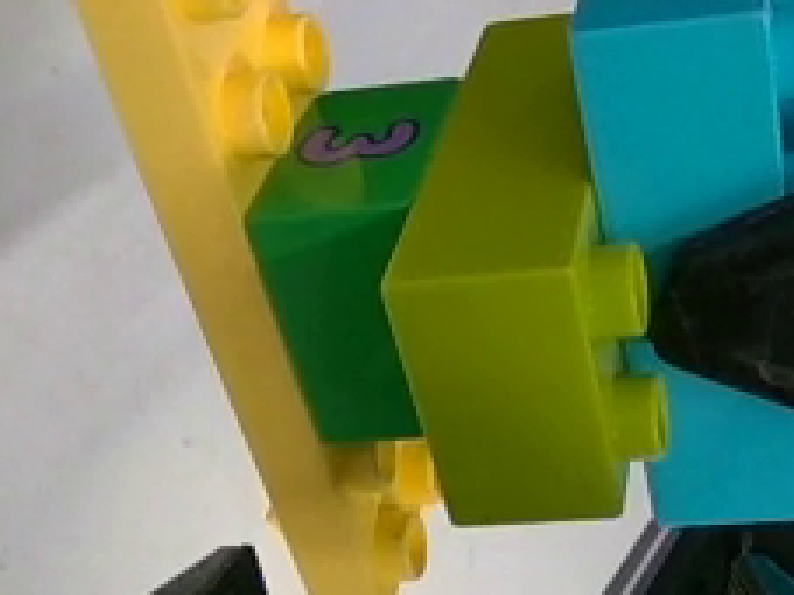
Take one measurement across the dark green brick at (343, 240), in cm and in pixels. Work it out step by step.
True size ≈ 4.1 cm
Endpoints: (322, 437), (360, 89)
Size in pixels = √((360 − 322)² + (437 − 89)²) = 350 px
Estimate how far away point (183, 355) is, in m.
0.294
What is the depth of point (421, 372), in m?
0.130
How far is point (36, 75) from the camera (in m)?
0.257
